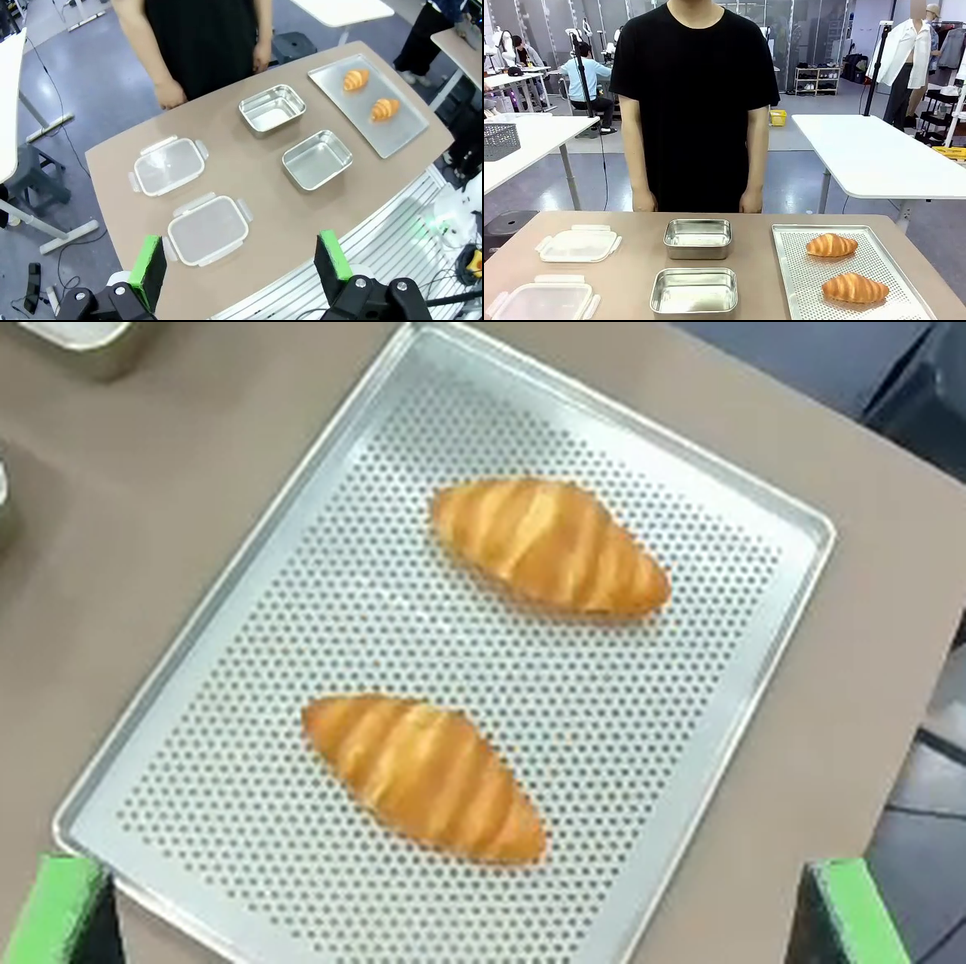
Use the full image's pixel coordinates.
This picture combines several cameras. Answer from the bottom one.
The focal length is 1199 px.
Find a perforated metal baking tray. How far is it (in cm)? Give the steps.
Position in the image: (709, 551)
Endpoints: (226, 570), (692, 836)
Apparent size = √((692 − 226)² + (836 − 570)²) = 537 px
Actual size ≈ 30.9 cm
Depth = focal length × actual size / apparent size = 1199 × 30.9 / 537 = 69.0 cm
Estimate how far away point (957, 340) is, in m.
1.361
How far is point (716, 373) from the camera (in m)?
0.775
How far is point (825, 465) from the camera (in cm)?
75.4
